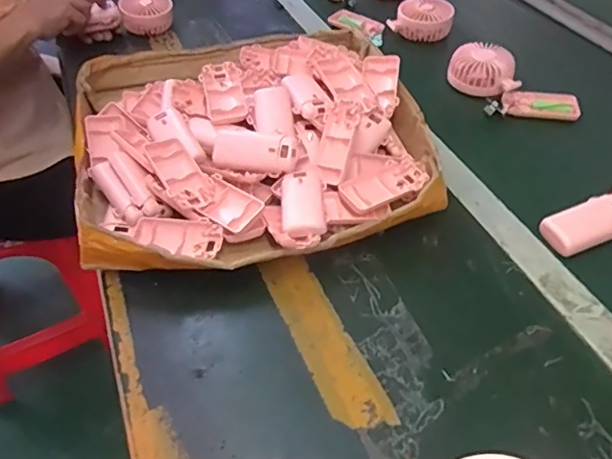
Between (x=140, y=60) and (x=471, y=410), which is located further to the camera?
(x=140, y=60)

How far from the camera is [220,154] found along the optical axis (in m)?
0.606

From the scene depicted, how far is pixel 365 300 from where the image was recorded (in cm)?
53.9

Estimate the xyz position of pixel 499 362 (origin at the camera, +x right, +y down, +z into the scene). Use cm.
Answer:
(17.1, 11.7, 49.7)

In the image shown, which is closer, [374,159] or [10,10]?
[374,159]

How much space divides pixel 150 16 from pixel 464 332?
2.399 ft

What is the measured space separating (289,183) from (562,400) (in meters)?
0.323

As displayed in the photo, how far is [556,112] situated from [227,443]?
0.599m

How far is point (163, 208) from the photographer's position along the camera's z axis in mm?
582

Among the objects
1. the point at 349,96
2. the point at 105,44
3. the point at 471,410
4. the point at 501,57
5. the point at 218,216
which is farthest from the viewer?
the point at 105,44

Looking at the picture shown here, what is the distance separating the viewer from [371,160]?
0.608 m

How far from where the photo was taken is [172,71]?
31.06 inches

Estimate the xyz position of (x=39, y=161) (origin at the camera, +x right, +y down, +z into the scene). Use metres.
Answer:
(-0.482, -0.124, 0.947)

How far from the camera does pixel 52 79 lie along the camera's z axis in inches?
38.98

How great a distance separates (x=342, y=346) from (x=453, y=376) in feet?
0.327

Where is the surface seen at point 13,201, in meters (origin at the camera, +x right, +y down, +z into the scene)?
(-0.520, -0.051, 0.938)

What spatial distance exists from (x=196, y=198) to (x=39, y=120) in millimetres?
549

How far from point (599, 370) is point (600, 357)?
0.040 feet

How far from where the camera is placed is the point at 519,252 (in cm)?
57.4

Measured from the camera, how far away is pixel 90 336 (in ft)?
4.135

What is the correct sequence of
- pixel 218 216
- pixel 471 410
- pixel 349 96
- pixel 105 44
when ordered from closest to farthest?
pixel 471 410 → pixel 218 216 → pixel 349 96 → pixel 105 44

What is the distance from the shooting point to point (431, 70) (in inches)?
36.00

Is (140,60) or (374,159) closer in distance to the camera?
(374,159)
